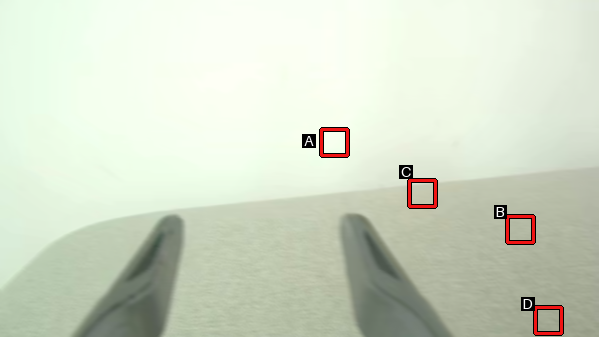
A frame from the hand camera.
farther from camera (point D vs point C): point C
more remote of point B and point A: point A
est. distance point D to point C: 22.4 centimetres
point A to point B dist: 34.6 centimetres
